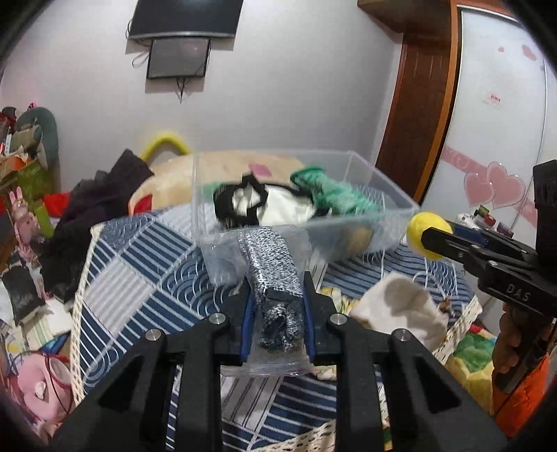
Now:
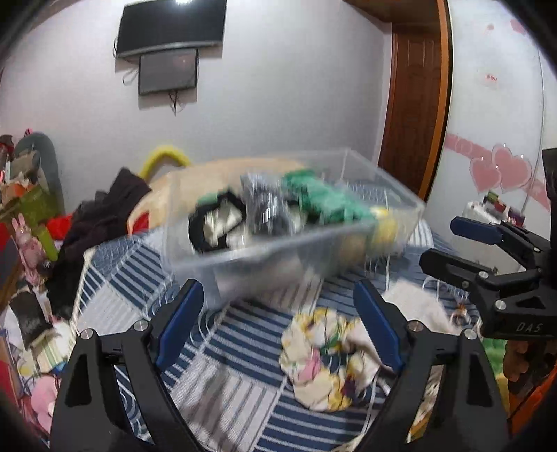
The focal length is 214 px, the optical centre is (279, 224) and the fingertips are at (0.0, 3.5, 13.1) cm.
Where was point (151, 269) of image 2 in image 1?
[165, 245]
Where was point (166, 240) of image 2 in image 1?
[194, 214]
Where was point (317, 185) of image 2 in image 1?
[329, 182]
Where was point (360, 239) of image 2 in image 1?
[366, 229]
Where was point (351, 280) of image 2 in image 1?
[351, 267]
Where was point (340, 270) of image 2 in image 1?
[342, 257]
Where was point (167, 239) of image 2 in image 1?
[195, 213]
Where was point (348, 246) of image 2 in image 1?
[355, 235]
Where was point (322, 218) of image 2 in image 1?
[332, 210]
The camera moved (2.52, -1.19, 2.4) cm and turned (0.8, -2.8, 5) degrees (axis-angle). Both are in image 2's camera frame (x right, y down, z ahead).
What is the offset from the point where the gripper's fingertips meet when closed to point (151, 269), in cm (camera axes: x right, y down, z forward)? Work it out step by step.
In image 1: (165, 245)
Lens distortion: too large to triangulate
Depth by eye ≈ 20.7 cm
Right of the camera ≈ -14.4 cm
Down from the camera ≈ 5.1 cm
From the fingertips = (right, down, depth) − fingertips = (-14.4, 5.1, 20.7) − (0.0, 3.5, 13.1) = (-14.4, 1.6, 7.6) cm
Between the fingers? no
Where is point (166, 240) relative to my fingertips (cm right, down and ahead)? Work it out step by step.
In image 1: (194, 214)
Lens distortion: too large to triangulate
Depth by eye ≈ 14.9 cm
Right of the camera ≈ -8.7 cm
Down from the camera ≈ 1.2 cm
From the fingertips = (right, down, depth) − fingertips = (-8.7, 1.2, 14.9) − (0.0, 3.5, 13.1) = (-8.7, -2.3, 1.8) cm
Between the fingers? no
